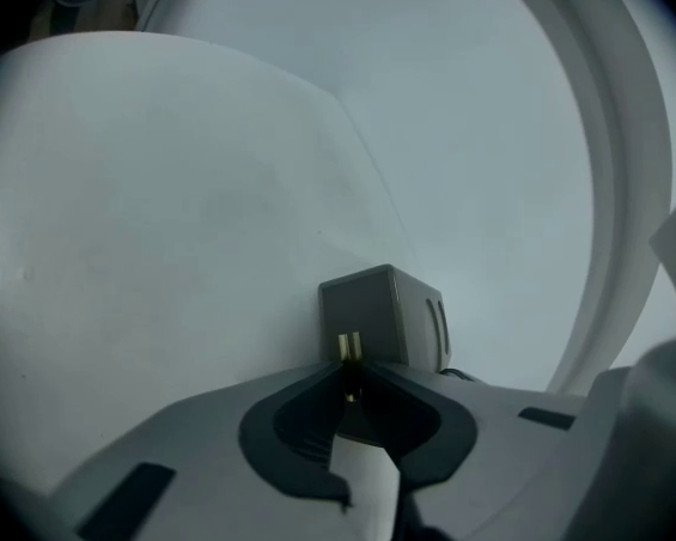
**At what distance from the camera does the spot at (198, 181) appear (meters)? Roughly is fine.**
~0.10 m

**how far is it the spot at (451, 297) to the spot at (198, 181)
I need it in meters. Roughly is fine.**
~0.64 m

**Determine whether the spot at (467, 186) or the spot at (468, 305) is closer to the camera.**
The spot at (467, 186)

**distance from the spot at (467, 186) to the spot at (468, 305) (meters)? Roughly is fine.**
~0.38 m

**Find how much deeper the spot at (451, 297) is than the spot at (257, 212) in this image. I need it in meters. Roughly is fine.**
~0.38 m

